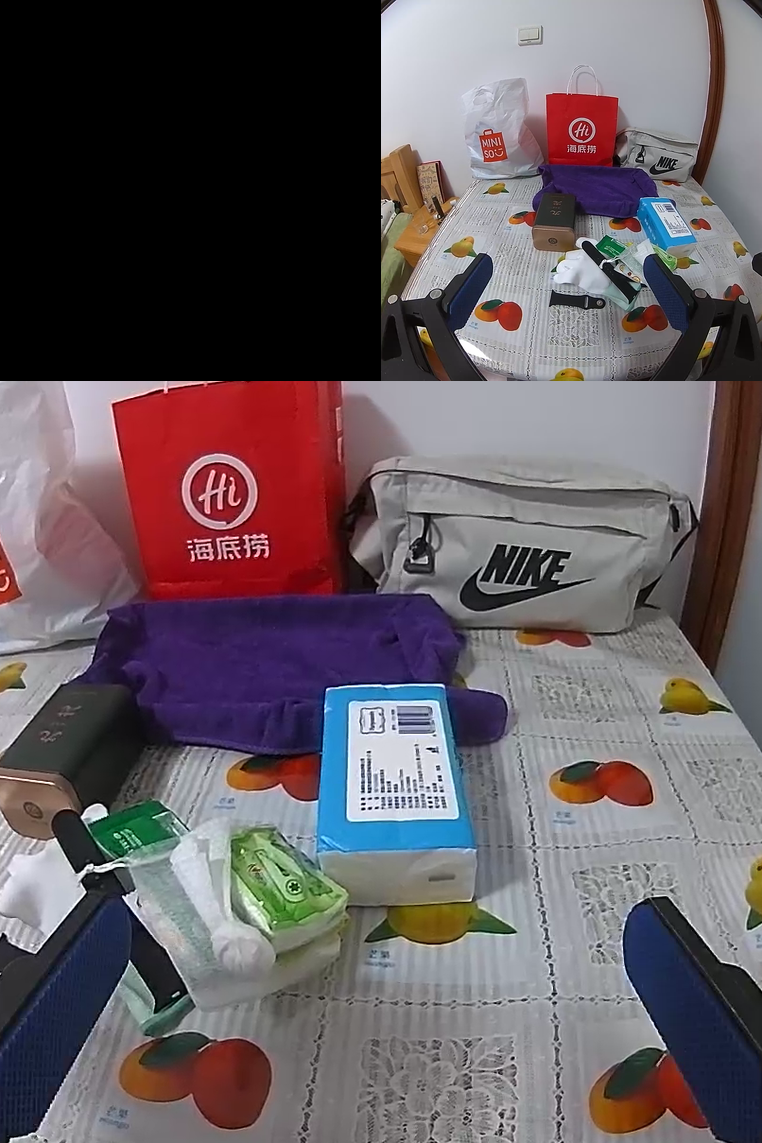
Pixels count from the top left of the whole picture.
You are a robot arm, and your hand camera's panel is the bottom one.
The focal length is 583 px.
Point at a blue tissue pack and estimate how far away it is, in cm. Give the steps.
Position in the image: (396, 787)
Opposite edges: (317, 796), (467, 793)
Apparent size = √((467 − 317)² + (796 − 793)²) = 150 px
Actual size ≈ 8.8 cm
Distance = focal length × actual size / apparent size = 583 × 8.8 / 150 = 34.2 cm
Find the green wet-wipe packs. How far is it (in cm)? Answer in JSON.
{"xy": [287, 893], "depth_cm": 28.8}
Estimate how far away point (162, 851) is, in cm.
30.8
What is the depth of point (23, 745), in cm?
37.9
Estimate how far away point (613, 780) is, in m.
0.426
